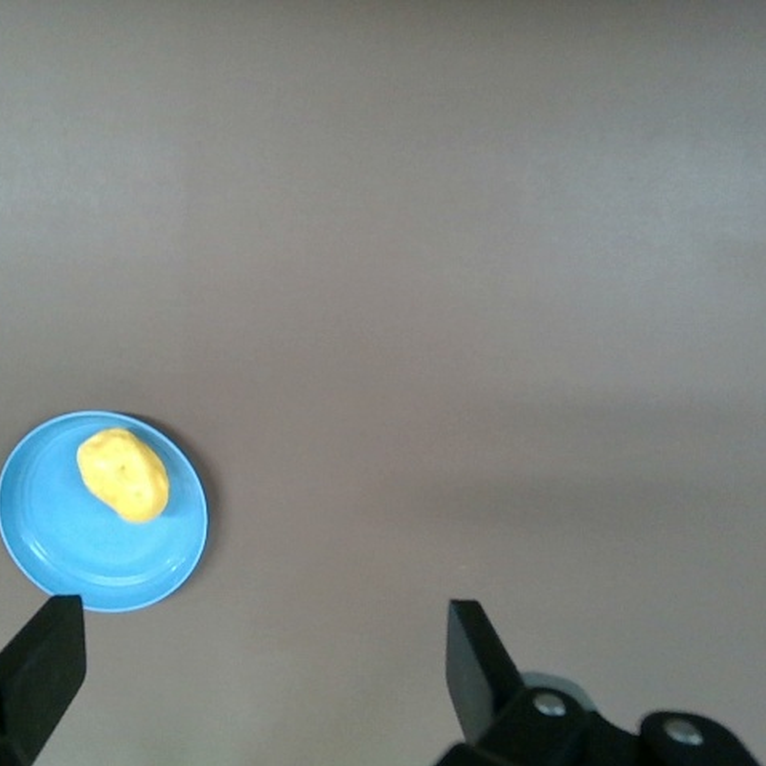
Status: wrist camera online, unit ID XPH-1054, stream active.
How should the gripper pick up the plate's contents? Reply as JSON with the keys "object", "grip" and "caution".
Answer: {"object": "yellow potato-like item", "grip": "close the fingers gently around its sides from above", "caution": "avoid pressing on or tipping the plate"}
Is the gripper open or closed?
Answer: The gripper is open.
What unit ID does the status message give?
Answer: The unit ID is XPH-1054.
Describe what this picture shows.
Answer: A yellow, potato-like object sits on a blue plate on a plain greyish-brown surface, with two black gripper fingers at the bottom of the view.
Which way is the potato at (122, 477) from the fingertips, left or right, and how far in cm?
Answer: Left 15.0 centimeters.
Give me the range from the camera to the potato at (122, 477). (in cm)
Answer: 53.4 centimeters.
